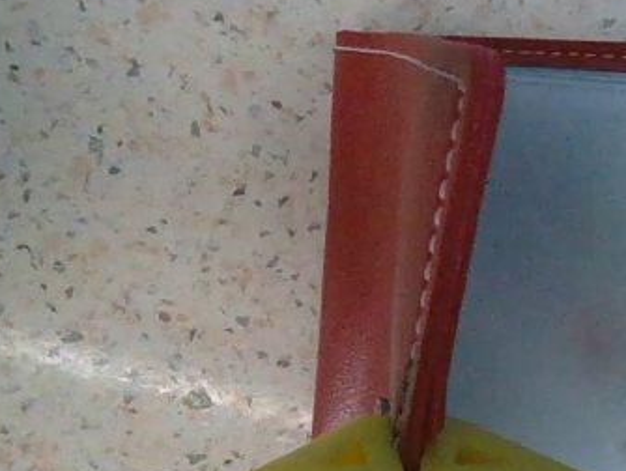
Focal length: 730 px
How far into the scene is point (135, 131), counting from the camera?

about 154 millimeters

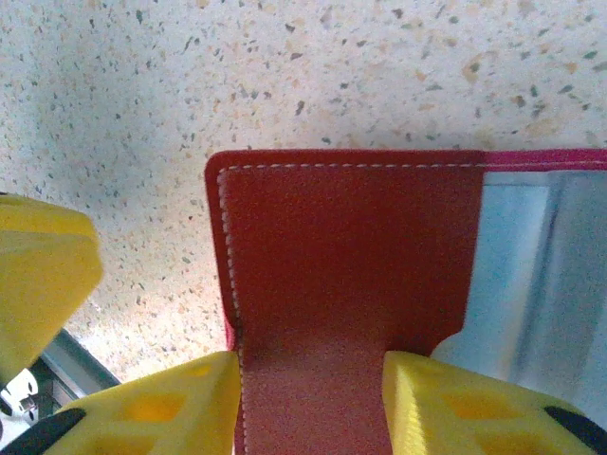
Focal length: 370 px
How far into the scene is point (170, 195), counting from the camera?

about 149 millimeters

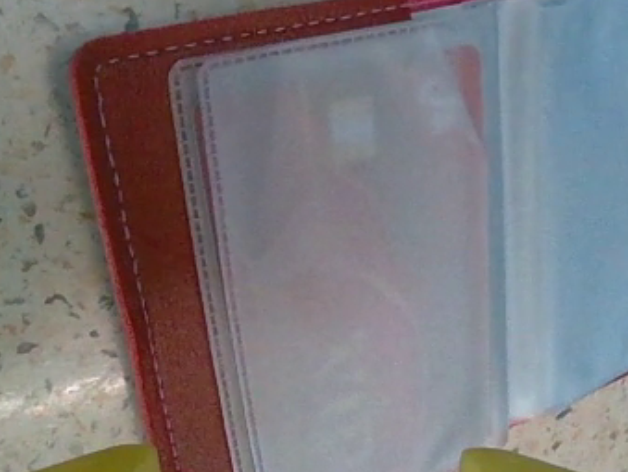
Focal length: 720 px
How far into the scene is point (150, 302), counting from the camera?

about 114 millimeters

